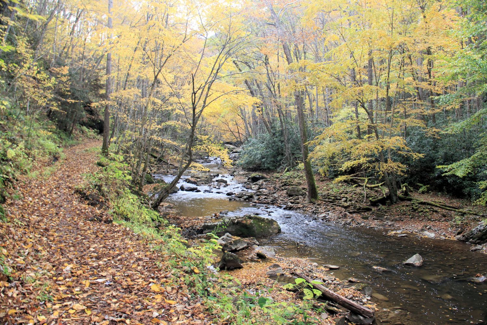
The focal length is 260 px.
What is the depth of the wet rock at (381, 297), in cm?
529.3
